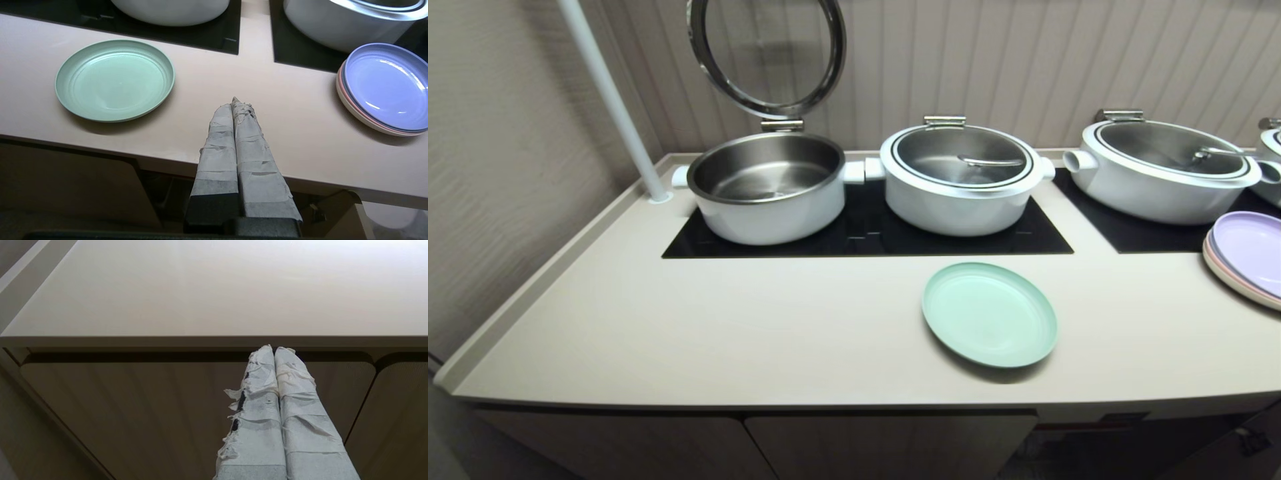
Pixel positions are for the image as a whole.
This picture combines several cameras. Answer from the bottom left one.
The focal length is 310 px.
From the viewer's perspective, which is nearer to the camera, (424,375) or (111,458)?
(424,375)

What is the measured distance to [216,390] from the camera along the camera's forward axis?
238mm

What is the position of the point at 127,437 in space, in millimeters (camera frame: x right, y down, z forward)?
(-84, 76, 305)

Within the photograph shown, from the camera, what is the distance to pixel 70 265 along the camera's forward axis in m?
0.28

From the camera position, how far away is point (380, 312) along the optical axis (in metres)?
0.21

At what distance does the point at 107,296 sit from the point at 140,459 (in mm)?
182

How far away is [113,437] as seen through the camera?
1.008ft

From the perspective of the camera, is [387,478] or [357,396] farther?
[387,478]

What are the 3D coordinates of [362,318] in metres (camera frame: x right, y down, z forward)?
(0.103, -0.029, 0.203)

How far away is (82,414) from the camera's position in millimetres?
282

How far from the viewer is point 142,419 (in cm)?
27.8

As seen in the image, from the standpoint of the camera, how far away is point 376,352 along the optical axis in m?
0.20

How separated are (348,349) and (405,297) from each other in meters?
0.06

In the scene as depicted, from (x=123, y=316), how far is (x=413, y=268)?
0.23 m

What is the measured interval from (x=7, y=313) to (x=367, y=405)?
0.910 ft

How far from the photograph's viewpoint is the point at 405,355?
0.20 metres

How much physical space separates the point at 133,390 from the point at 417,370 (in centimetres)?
21.5

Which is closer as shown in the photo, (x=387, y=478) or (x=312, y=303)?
(x=312, y=303)

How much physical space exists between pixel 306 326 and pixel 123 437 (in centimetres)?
20.8

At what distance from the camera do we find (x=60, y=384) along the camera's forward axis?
251mm

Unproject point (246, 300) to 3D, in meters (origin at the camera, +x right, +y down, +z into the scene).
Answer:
(0.024, -0.043, 0.226)
